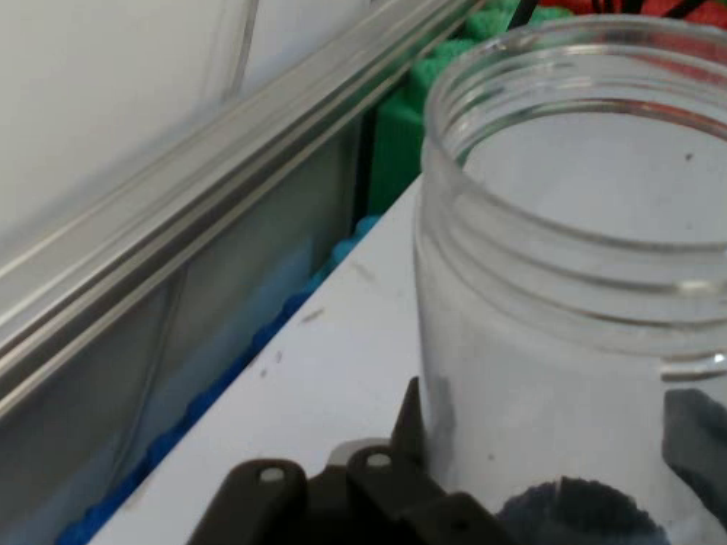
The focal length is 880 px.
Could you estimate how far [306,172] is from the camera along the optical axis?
38.09 inches

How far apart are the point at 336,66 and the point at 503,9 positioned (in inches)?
12.46

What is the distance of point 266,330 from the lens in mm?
1035

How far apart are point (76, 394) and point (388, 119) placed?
0.405 m

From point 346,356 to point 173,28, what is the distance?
322 millimetres

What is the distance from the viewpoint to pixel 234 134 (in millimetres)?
689

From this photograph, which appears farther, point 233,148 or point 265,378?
point 233,148

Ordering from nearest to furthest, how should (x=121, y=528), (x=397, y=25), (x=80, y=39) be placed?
(x=121, y=528), (x=80, y=39), (x=397, y=25)

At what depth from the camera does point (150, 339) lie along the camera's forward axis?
805 millimetres

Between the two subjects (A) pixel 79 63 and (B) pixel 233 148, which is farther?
(B) pixel 233 148

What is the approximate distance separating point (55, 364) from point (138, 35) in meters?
0.248

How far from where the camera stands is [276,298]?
103.5 cm

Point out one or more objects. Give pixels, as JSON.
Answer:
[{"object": "jar", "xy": [625, 294]}]

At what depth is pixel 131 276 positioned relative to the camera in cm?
58.2

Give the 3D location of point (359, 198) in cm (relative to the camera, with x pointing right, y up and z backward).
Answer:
(-0.4, 9.1, -107.0)

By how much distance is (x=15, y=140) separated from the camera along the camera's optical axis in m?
0.578

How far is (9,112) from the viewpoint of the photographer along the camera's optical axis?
0.566m

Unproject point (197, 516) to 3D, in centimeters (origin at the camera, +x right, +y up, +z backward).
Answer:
(-7.7, -11.3, -41.4)
